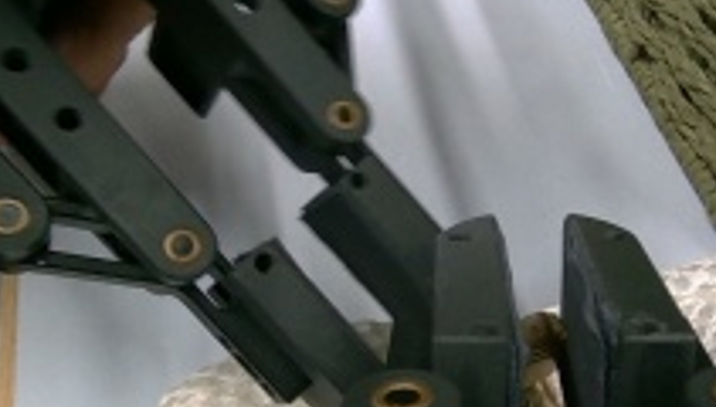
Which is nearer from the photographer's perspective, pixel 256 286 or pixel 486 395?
pixel 486 395

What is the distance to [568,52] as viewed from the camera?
0.654 feet

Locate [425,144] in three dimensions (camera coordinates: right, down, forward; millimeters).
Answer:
(18, -15, 191)

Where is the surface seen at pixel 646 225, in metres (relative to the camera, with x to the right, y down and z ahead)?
(0.067, 0.005, 0.164)

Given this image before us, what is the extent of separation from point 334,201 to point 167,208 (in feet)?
0.091

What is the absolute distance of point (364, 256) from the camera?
127 mm

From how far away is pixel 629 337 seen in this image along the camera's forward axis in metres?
0.067

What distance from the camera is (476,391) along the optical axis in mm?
70

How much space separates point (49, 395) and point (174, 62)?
0.264 ft

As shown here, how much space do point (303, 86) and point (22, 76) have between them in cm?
3.9

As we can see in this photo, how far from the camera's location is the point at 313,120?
4.77 inches

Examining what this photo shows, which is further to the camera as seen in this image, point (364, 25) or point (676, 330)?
point (364, 25)

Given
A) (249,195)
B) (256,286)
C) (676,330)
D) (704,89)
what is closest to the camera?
(676,330)

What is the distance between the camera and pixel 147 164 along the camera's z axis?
0.361ft

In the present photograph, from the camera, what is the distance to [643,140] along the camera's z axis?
0.584 ft

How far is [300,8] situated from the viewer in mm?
131

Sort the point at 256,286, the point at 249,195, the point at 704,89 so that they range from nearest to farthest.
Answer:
the point at 256,286 → the point at 704,89 → the point at 249,195

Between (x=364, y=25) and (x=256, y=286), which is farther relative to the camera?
(x=364, y=25)

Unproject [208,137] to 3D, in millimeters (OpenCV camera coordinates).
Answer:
(-39, -17, 205)

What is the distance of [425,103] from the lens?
0.199 m

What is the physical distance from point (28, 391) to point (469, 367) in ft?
0.440

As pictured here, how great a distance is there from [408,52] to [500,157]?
4.6 centimetres

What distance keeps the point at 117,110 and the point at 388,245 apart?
12.2 cm
